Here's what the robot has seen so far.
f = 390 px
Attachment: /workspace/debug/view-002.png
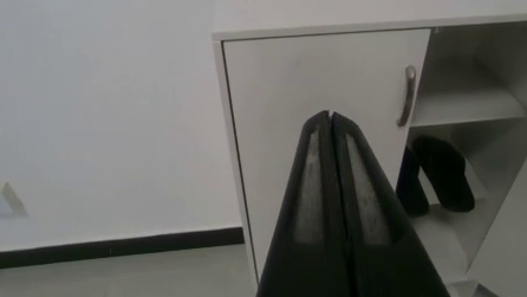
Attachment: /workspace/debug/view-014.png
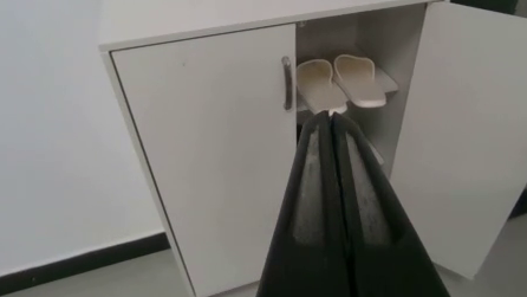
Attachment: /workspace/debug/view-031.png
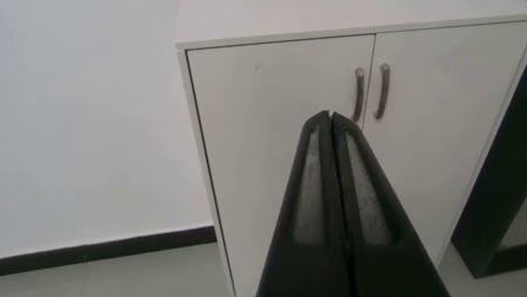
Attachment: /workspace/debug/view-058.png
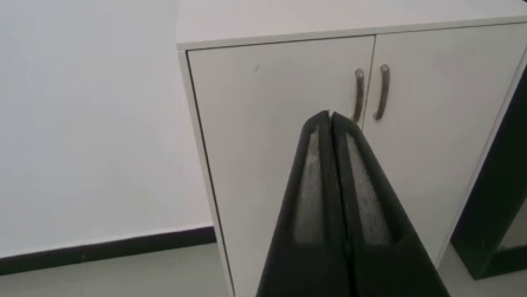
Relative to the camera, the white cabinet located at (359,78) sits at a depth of 501 millimeters.
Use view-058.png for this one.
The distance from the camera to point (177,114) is 843 millimeters.
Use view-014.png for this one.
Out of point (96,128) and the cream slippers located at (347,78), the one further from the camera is point (96,128).
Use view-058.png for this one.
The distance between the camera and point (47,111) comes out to 806 millimeters.
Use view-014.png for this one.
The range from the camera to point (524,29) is 501 millimeters.
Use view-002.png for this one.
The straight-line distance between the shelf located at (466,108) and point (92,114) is 695 millimeters.
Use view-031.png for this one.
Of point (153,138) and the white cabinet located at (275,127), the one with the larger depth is point (153,138).
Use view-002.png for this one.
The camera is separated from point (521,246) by 686 millimeters.
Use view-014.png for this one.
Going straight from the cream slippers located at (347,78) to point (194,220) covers 379 millimeters.
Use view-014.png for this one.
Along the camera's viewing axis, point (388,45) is 738 millimeters out.
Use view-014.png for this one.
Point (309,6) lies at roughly 520 millimeters from the camera.
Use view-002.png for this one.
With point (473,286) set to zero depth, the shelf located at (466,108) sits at -246 millimeters.
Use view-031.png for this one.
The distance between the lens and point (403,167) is 647 millimeters.
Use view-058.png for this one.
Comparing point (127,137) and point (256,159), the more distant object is point (127,137).
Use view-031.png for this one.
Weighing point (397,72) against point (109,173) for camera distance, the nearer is point (397,72).
